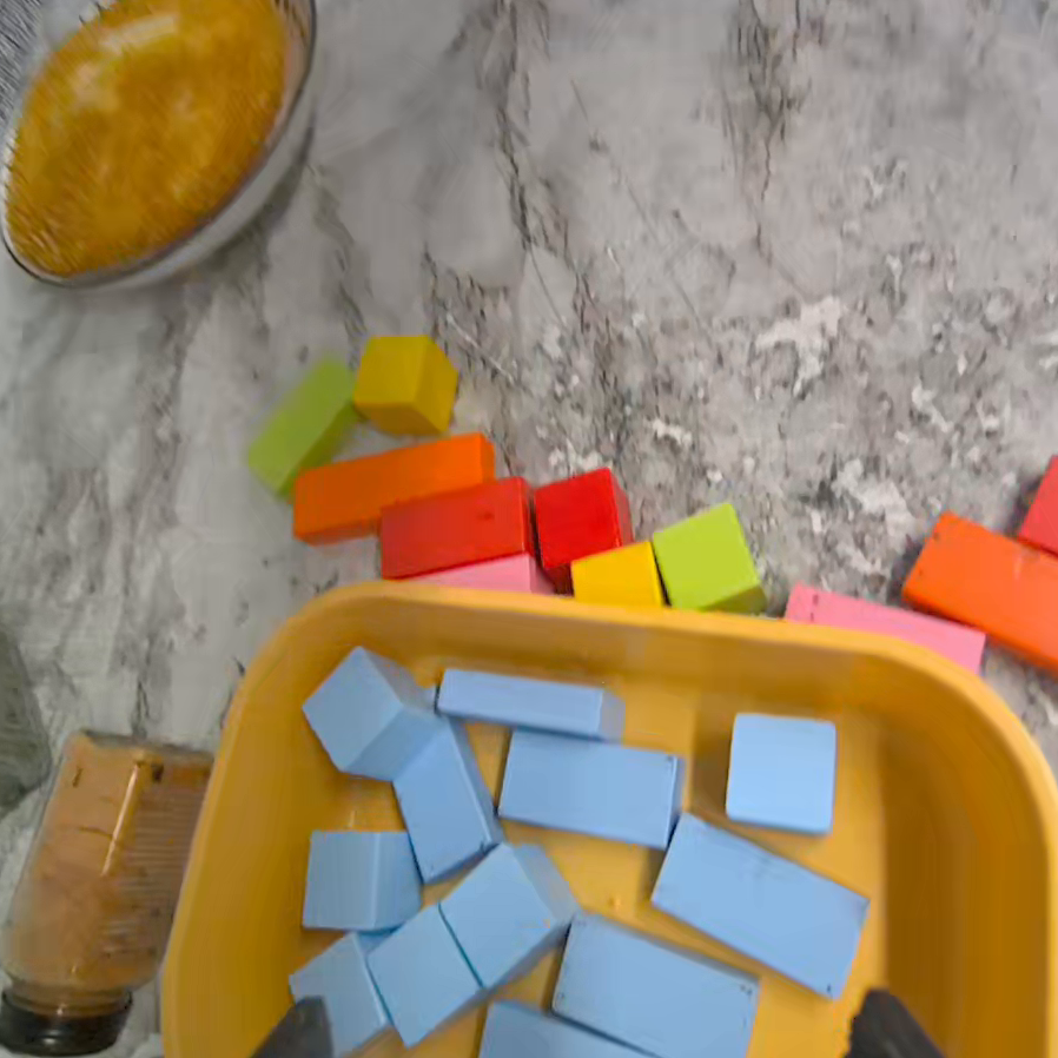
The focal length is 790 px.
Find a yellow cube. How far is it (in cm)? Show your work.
Pixel: (404, 385)
Edges: (357, 377), (455, 391)
Size in the image = sqrt((455 - 357)^2 + (391 - 377)^2) = 99 px
True size ≈ 3.9 cm
Depth = focal length * true size / size in the image = 790 * 3.9 / 99 = 31.1 cm
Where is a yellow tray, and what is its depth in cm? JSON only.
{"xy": [946, 838], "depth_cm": 23.1}
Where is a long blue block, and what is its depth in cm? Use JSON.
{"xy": [766, 906], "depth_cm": 23.4}
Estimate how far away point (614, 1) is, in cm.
37.1
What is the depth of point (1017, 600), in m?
0.239
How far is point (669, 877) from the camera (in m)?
0.244
